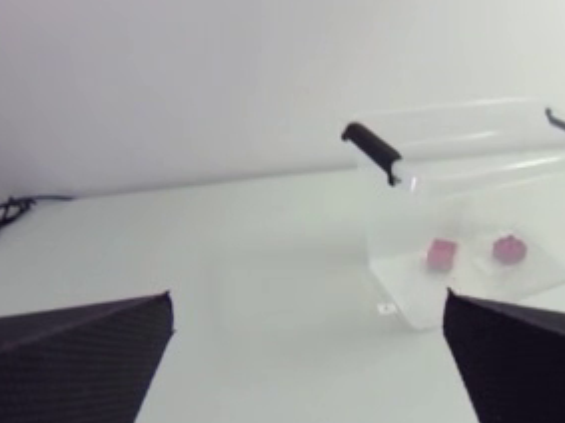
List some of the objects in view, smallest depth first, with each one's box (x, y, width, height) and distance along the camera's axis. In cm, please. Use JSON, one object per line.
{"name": "pink cube", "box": [425, 237, 32, 36], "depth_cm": 37.9}
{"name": "pink round object", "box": [493, 235, 34, 30], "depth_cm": 40.9}

